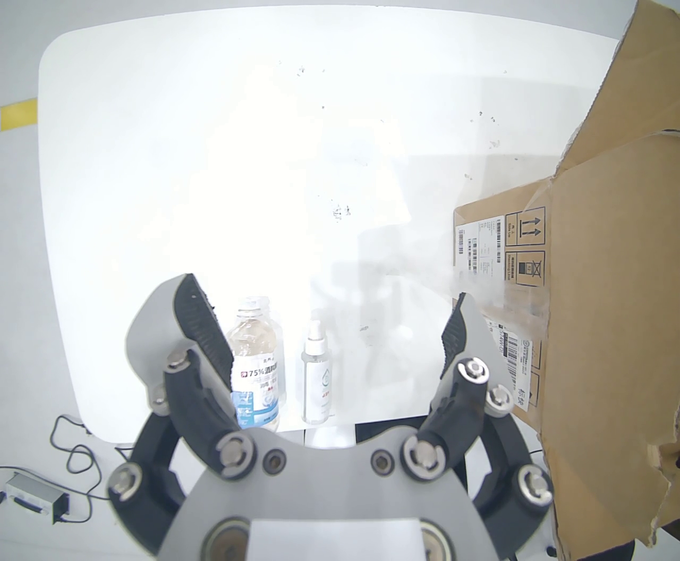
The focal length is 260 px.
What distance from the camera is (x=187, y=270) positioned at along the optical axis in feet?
1.115

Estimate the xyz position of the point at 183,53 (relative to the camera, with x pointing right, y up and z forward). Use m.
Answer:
(-0.195, 0.304, 0.312)

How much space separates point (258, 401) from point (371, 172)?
0.330 m

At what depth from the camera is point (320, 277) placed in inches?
13.96

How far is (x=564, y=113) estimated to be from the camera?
0.356 m

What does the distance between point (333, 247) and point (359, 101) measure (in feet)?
0.656

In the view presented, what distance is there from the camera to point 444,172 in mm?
352

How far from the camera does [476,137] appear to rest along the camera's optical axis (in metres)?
0.351

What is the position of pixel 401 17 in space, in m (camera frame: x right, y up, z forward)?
(0.099, 0.370, 0.327)

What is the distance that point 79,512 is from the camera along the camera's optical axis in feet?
3.082

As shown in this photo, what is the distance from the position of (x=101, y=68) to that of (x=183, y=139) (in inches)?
6.07

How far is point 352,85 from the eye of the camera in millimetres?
332

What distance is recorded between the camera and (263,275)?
0.348 metres

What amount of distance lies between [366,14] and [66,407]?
1.477 metres

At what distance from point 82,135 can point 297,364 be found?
0.428 metres

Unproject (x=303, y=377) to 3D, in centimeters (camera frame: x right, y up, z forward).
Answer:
(-4.0, -13.7, 36.9)

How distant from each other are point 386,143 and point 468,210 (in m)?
0.142

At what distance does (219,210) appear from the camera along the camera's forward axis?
335 millimetres
